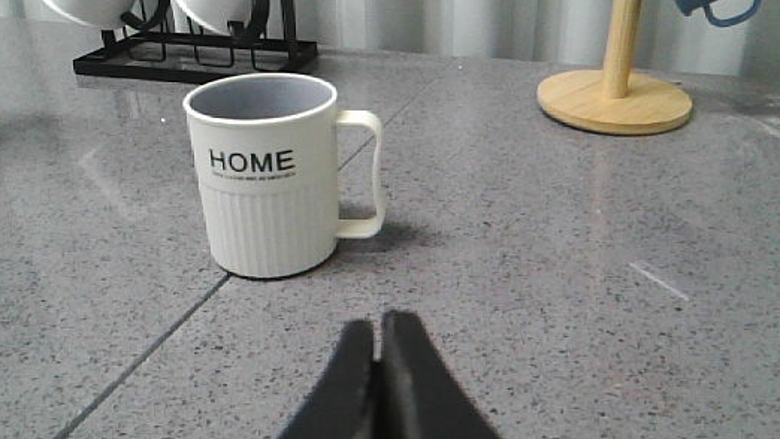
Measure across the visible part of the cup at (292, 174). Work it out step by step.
True size: about 11.4 cm
Edge pixels: (274, 73), (310, 266)
Size in pixels = sqrt((310 - 274)^2 + (266 - 73)^2) = 196 px
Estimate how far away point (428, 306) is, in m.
0.38
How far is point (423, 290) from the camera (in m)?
0.40
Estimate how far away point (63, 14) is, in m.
0.71
